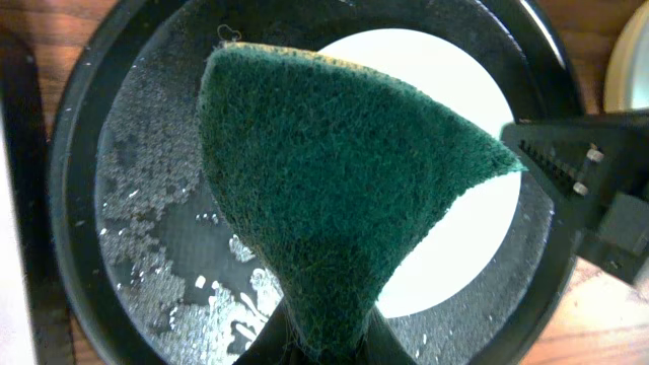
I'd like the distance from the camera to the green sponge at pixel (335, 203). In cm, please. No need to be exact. 7 centimetres
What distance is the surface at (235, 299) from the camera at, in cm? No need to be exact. 22 centimetres
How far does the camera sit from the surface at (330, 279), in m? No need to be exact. 0.07 metres
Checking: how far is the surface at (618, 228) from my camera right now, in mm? 150 millimetres
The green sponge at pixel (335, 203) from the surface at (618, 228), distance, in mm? 157 millimetres
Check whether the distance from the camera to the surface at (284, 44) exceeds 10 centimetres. yes
